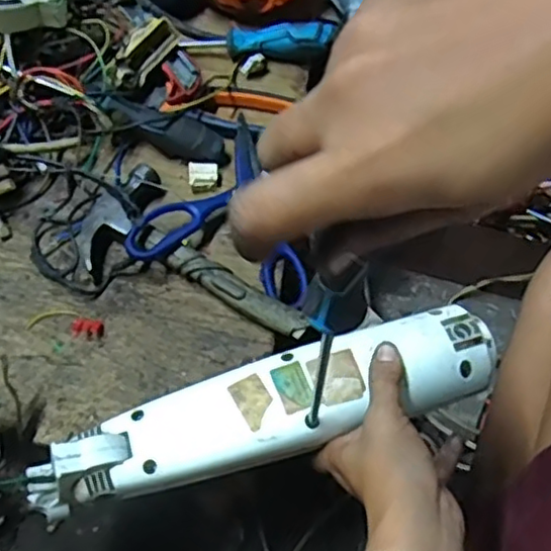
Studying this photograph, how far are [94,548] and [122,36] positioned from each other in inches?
21.38

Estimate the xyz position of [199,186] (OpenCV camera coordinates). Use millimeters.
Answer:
(-67, -78, 594)

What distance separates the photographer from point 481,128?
187mm

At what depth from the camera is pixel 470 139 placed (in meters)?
0.189

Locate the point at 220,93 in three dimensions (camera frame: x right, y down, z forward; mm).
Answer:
(-52, -174, 643)

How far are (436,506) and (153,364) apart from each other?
23.5cm

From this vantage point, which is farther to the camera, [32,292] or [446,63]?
[32,292]

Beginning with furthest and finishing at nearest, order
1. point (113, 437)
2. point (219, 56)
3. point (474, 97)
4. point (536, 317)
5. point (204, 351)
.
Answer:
point (219, 56) > point (536, 317) > point (204, 351) > point (113, 437) > point (474, 97)

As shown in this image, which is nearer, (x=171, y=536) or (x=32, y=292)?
(x=32, y=292)

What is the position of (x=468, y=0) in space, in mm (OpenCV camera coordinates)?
(54, -77, 190)

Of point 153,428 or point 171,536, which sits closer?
point 153,428

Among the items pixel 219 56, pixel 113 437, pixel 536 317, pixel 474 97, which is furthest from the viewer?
pixel 219 56

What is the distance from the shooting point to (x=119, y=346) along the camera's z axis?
514 mm

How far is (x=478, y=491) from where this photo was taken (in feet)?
2.033

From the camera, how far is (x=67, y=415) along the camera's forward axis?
482mm

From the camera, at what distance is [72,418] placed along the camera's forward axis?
18.94 inches

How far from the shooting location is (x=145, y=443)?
0.430m

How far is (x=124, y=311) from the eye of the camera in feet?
1.732

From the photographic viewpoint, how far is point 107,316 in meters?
0.525

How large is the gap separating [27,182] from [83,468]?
286 millimetres

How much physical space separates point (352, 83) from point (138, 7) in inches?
22.70

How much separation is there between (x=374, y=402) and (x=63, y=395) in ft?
0.752

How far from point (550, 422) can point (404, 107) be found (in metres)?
0.434
